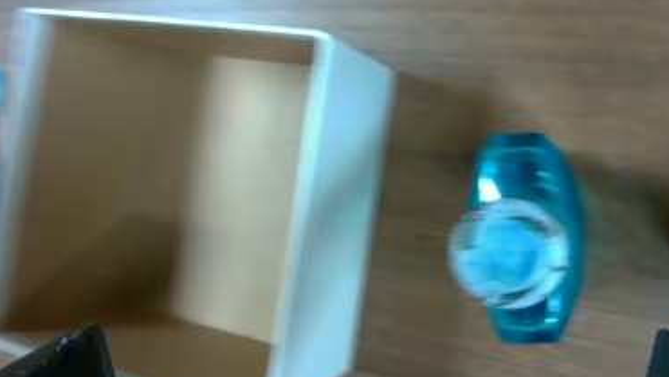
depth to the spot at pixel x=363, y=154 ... 32 centimetres.
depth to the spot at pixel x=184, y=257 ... 41 centimetres.
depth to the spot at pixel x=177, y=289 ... 42 centimetres.
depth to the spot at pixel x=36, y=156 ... 34 centimetres.
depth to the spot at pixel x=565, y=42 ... 31 centimetres.
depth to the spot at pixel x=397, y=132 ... 35 centimetres.
